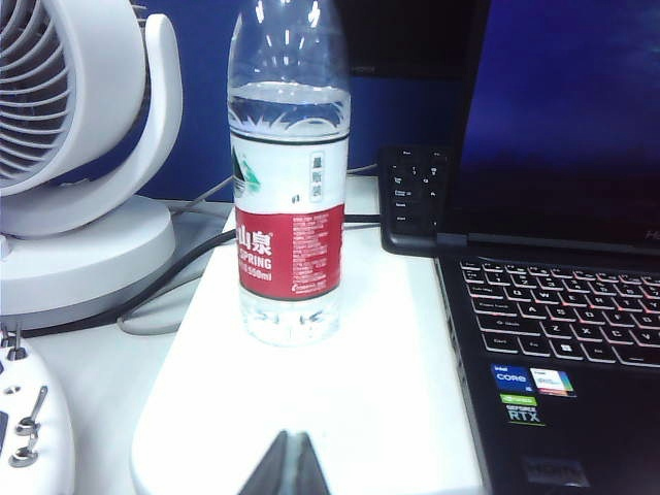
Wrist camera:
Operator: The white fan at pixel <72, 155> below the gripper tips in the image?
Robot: No
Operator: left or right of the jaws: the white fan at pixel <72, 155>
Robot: Left
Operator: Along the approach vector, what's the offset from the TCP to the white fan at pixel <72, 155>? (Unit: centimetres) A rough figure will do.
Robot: 25 centimetres
